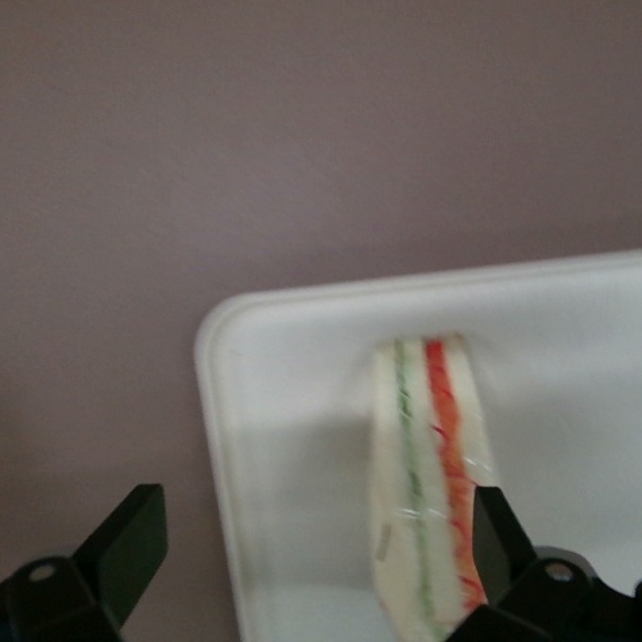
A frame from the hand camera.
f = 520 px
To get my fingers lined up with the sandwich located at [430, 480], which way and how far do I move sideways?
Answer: 4.3 cm to the right
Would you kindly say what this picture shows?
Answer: The picture shows a robot gripper's dark fingers near a white tray holding a pale, striped item that looks like a sandwich.
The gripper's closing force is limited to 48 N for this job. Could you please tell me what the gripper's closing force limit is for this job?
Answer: The closing force limit is 48 N.
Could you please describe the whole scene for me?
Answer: A white tray with rounded corners rests on a plain brownish-grey surface, and a pale, layered item that looks like a wrapped sandwich, with green and red-orange stripes, lies in it. Two dark gripper fingers reach in from the bottom corners of the view, and the one on the right overlaps part of the striped item. The image is slightly blurry.
